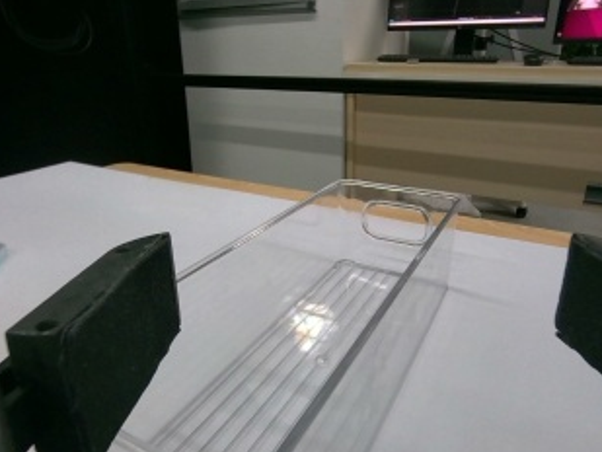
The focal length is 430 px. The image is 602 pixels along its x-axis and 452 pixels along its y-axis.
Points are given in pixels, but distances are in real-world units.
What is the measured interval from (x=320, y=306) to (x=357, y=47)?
1416 mm

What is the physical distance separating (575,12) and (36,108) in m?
1.810

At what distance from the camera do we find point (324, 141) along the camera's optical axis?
1586 mm

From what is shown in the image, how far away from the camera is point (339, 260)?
35.7 centimetres

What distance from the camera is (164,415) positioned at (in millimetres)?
212

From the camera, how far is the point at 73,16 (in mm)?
1408

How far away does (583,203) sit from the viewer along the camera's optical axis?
48.72 inches

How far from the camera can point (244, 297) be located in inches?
9.89

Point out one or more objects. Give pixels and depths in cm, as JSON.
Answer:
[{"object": "tray", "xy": [326, 332], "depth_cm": 27.1}]

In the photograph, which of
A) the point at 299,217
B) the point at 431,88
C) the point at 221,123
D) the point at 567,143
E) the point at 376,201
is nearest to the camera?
the point at 299,217

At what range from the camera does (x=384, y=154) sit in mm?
1513

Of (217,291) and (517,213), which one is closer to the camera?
(217,291)

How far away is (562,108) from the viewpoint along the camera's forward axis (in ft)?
3.848

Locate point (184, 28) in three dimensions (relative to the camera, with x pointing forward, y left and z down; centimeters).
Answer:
(169.4, 45.9, -78.3)

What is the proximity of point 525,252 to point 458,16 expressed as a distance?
151.4 cm

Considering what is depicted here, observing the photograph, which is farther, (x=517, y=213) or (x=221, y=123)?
(x=517, y=213)

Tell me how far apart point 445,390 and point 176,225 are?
0.324m

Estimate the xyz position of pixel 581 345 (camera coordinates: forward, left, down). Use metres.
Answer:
(0.083, -0.057, 0.025)
